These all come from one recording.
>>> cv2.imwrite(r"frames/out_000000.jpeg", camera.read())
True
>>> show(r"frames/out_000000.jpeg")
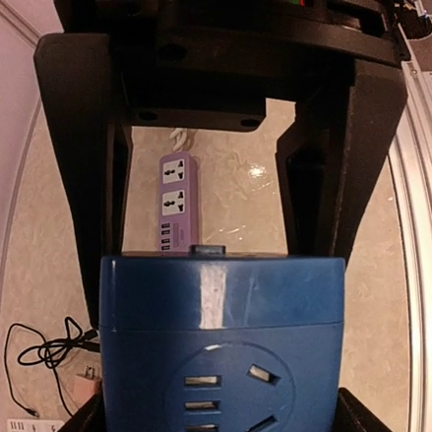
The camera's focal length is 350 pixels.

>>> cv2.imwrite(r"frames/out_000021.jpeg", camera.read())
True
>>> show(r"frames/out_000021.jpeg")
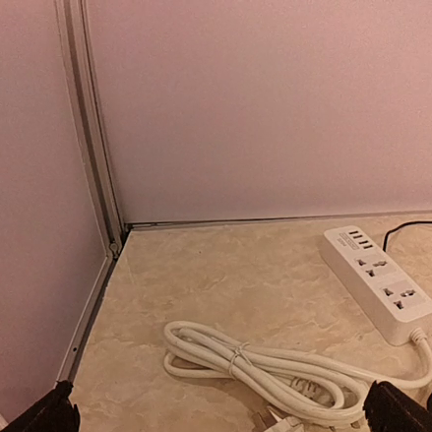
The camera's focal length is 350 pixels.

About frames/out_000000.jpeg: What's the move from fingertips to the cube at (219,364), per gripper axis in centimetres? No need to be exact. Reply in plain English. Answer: Roughly 0 centimeters to the left, 3 centimeters up and 1 centimeter back.
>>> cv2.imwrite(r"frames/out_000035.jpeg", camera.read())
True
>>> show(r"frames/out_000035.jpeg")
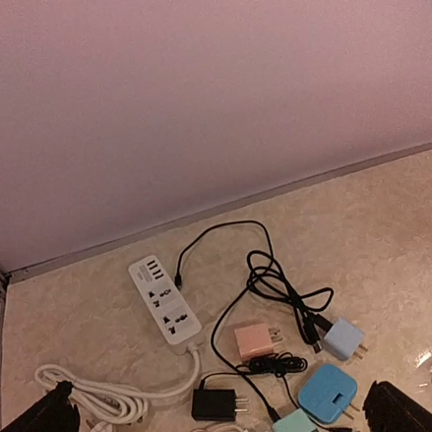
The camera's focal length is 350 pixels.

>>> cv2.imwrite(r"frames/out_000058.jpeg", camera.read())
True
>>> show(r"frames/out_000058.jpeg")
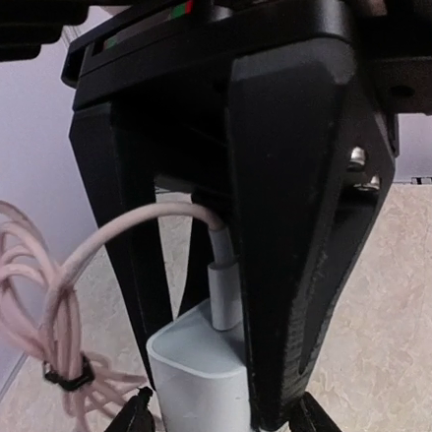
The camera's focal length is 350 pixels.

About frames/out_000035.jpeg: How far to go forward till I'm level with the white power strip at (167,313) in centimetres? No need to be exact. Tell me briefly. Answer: Roughly 30 centimeters ahead of the tips.
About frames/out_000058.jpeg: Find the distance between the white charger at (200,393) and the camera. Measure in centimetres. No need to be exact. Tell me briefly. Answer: Around 7 centimeters.
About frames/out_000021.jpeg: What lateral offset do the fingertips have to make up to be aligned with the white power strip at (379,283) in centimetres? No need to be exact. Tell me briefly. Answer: Best guess: 15 centimeters to the right.
